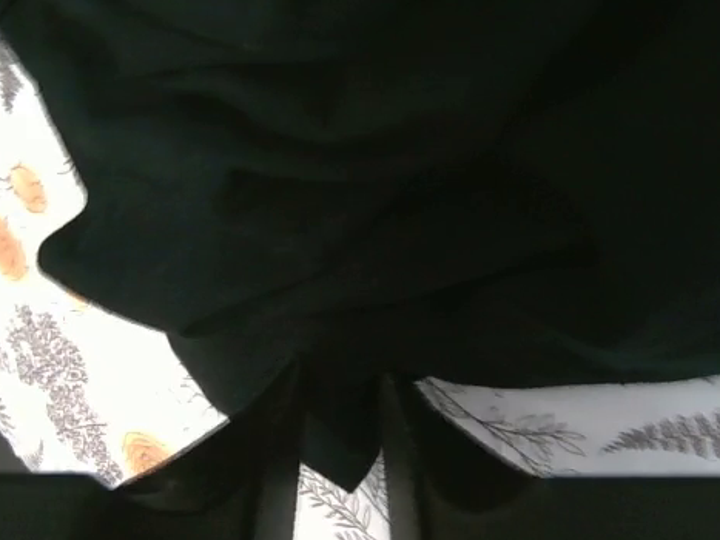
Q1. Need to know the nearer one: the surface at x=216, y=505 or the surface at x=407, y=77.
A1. surface at x=216, y=505

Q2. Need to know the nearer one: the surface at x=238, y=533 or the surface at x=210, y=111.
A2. surface at x=238, y=533

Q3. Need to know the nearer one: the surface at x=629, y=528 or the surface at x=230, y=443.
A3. surface at x=629, y=528

